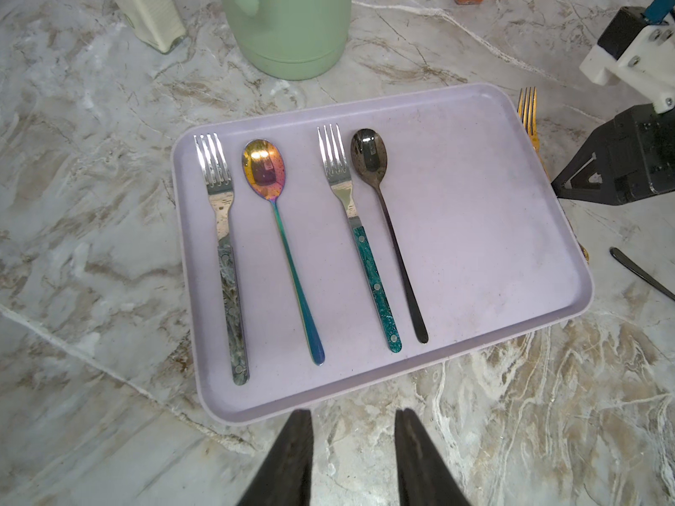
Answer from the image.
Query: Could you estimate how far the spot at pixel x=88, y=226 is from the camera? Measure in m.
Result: Around 0.278 m
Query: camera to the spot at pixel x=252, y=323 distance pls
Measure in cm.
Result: Around 25.5 cm
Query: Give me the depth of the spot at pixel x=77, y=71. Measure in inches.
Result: Around 12.8 in
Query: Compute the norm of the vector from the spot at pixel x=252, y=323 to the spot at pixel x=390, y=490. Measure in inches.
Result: Around 6.8 in
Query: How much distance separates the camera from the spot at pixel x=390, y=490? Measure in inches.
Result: Around 8.8 in
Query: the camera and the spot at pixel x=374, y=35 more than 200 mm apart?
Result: Yes
